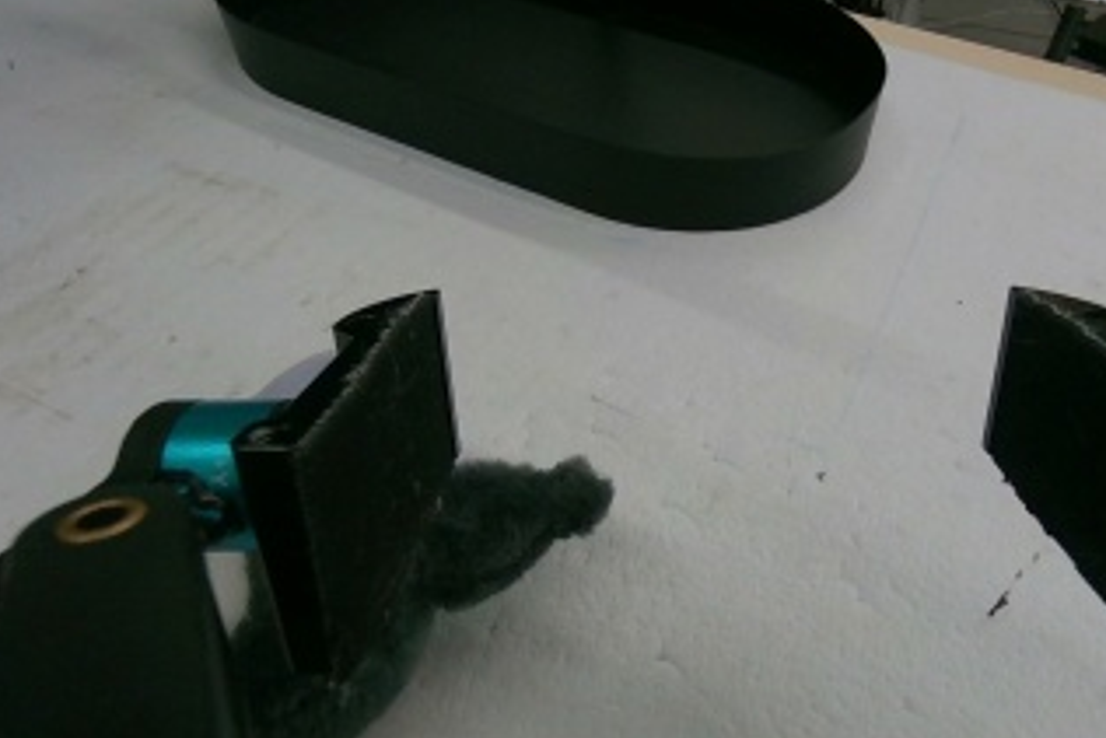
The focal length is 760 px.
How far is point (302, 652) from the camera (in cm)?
7.6
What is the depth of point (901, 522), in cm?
19.0
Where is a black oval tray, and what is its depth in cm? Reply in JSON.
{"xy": [652, 89], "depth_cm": 32.9}
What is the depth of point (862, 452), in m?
0.20
